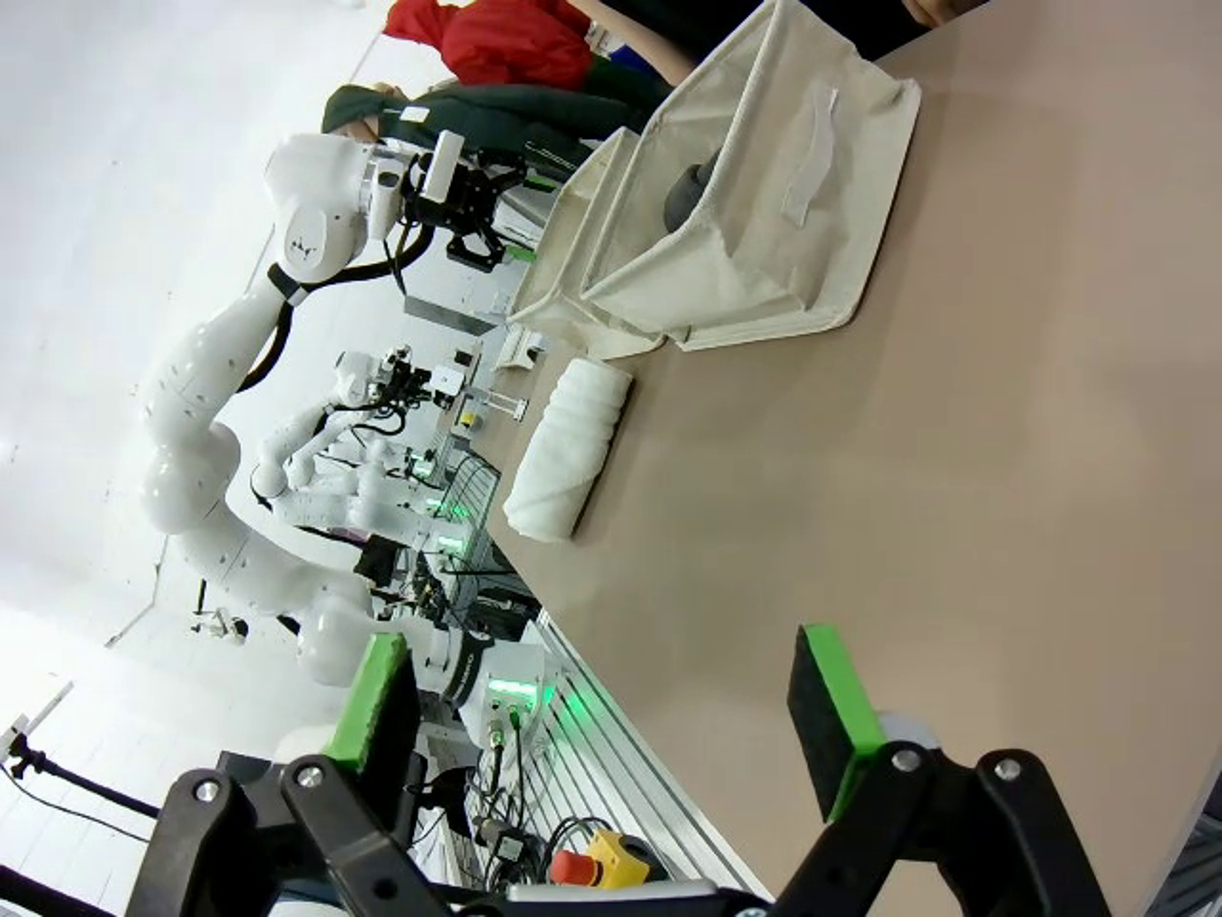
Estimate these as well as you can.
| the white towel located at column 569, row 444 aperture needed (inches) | 3.2 |
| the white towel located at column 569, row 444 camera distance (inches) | 29.4 |
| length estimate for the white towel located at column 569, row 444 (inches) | 8.2 |
